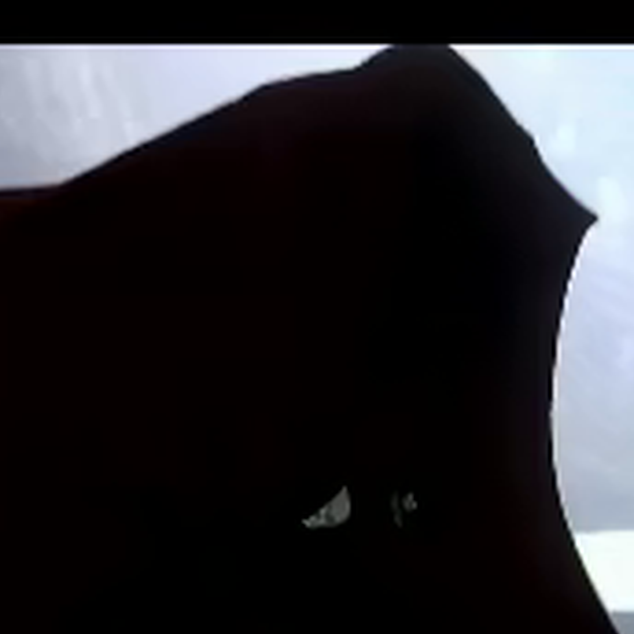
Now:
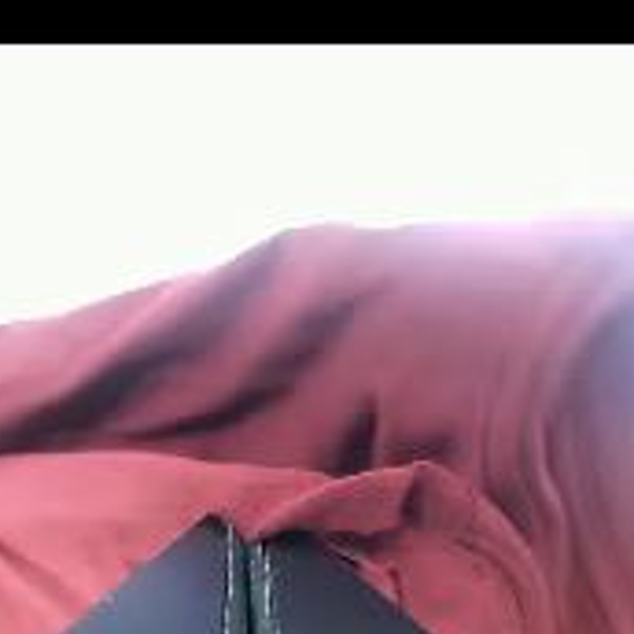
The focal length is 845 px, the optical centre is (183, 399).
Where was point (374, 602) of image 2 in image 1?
on the gripper
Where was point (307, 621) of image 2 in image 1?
on the gripper
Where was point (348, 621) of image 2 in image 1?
on the gripper
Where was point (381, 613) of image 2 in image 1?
on the gripper
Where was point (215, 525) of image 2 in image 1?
on the gripper
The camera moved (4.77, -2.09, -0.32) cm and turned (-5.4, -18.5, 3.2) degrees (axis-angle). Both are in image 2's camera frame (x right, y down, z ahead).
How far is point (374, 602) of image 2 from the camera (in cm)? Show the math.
Same point in image 1: it moves with the camera, so can't triangulate
Estimated depth ≈ 11.8 cm
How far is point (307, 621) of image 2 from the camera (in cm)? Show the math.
Same point in image 1: it moves with the camera, so can't triangulate
Estimated depth ≈ 11.3 cm
